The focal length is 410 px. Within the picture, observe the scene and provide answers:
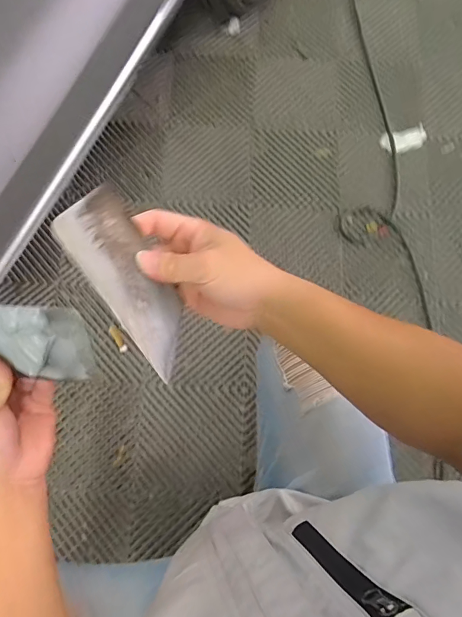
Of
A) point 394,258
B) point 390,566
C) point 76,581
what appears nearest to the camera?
point 390,566

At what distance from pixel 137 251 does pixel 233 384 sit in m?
0.563

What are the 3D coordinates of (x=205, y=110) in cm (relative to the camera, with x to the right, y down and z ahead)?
(-5.9, -46.3, 97.0)

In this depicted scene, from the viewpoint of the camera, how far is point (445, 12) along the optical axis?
1.031 metres

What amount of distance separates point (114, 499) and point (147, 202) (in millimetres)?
613

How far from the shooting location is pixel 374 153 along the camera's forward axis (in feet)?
3.130

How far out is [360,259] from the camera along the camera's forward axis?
0.890 meters

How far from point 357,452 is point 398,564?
0.860 ft

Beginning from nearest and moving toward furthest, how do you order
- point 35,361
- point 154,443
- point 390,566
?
1. point 390,566
2. point 35,361
3. point 154,443

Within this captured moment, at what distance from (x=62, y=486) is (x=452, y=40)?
1340 millimetres

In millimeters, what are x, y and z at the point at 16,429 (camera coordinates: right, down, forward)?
(-172, 97, 327)

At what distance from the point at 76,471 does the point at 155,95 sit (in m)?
0.835

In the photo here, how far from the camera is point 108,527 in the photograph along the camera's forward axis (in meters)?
0.754

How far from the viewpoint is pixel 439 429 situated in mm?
321

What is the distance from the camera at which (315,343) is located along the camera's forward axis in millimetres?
330

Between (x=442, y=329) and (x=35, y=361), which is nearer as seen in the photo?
(x=35, y=361)

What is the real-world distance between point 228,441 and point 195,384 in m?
0.127

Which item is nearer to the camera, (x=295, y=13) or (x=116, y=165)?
(x=116, y=165)

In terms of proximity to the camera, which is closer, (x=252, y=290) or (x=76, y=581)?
(x=252, y=290)

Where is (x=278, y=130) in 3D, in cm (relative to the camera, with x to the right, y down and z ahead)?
(11.0, -41.2, 96.2)

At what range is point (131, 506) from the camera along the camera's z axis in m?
0.761

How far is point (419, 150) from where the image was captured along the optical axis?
952 mm

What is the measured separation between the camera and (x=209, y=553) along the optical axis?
36.2 centimetres
